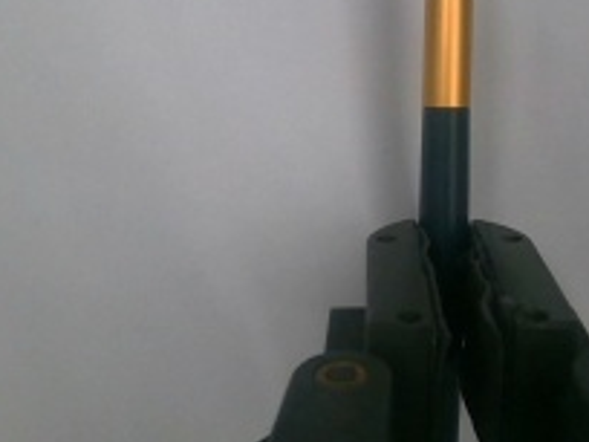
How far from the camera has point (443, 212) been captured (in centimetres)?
8.7

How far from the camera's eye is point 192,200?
0.12 meters

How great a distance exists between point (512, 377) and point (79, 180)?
8.5 centimetres

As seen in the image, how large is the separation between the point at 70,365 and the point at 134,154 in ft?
0.14

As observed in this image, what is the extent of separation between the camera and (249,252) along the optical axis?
0.12 metres

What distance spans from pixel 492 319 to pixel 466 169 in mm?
23

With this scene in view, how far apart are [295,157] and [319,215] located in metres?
0.01

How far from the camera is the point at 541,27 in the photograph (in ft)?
0.36

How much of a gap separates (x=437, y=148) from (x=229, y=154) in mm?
45

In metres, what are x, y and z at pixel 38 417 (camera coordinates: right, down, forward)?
(-0.047, 0.037, 0.125)

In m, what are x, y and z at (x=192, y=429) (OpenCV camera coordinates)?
(-0.019, 0.040, 0.123)

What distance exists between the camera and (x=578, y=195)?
11.3 centimetres

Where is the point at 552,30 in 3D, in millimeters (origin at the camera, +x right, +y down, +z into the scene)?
(48, -35, 111)

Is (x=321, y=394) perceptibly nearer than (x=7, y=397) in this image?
Yes

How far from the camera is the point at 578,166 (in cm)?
11.2

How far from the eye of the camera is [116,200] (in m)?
0.12

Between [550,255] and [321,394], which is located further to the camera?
[550,255]

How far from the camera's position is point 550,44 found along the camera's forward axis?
0.365ft

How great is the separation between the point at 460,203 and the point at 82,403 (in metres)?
0.08

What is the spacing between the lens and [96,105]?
0.393 feet
